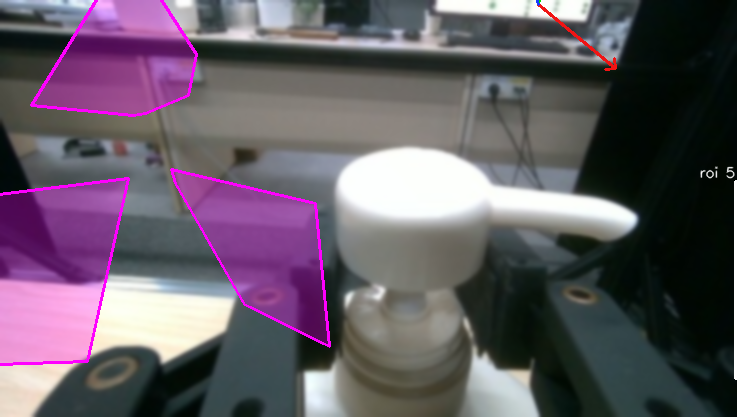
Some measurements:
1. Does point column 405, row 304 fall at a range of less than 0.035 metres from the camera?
no
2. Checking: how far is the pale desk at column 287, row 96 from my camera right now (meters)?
1.41
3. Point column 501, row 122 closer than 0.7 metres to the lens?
no
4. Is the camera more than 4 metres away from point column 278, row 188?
no
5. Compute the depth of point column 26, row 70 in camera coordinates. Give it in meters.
1.42
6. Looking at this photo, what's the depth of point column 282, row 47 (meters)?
0.86
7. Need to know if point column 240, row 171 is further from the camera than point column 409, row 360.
yes
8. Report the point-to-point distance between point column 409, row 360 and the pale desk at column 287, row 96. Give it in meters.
1.44
